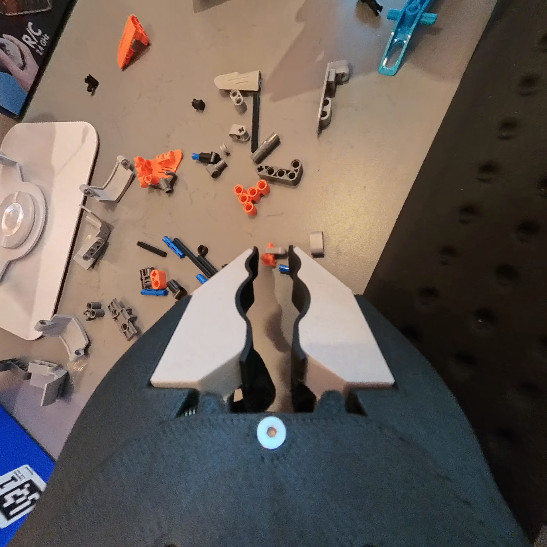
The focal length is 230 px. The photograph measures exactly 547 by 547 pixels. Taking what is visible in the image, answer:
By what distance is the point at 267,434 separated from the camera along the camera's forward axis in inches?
2.04

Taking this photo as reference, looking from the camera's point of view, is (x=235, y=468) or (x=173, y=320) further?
(x=173, y=320)

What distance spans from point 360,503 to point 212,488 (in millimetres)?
26

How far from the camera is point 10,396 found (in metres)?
0.229

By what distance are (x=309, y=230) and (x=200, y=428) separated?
12.9 cm

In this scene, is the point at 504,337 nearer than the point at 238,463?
No

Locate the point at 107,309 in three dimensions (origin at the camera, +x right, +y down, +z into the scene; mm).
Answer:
(-146, 32, 202)

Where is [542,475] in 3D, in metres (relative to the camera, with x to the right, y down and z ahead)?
(0.108, 0.081, 0.093)

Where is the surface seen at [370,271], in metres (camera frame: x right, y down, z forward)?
(0.059, -0.001, 0.140)

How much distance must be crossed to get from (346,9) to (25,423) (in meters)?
0.442

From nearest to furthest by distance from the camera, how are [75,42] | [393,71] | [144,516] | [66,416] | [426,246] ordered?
[144,516]
[426,246]
[393,71]
[66,416]
[75,42]

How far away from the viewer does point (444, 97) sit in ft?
0.451

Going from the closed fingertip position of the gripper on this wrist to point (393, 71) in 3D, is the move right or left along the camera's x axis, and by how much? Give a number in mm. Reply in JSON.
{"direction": "right", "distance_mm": 76}

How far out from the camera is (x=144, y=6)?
23.0 cm

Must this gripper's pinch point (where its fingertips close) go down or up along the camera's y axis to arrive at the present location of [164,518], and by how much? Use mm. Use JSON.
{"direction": "down", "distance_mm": 57}

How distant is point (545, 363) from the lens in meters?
0.096

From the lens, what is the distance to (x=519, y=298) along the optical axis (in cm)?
10.0

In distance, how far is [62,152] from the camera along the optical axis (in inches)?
9.48

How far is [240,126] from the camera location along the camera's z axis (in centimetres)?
17.1

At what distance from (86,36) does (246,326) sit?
0.387 m

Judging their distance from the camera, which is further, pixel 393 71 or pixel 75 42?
pixel 75 42

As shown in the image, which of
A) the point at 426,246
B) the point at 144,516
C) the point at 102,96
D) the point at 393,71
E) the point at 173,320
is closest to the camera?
the point at 144,516

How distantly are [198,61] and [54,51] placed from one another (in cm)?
21.9

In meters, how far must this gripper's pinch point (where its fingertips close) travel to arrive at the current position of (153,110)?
0.184

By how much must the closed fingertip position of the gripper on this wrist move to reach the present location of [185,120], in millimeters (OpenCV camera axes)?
(-76, -117, 47)

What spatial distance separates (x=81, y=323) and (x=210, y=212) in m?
0.160

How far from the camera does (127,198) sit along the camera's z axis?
0.688 ft
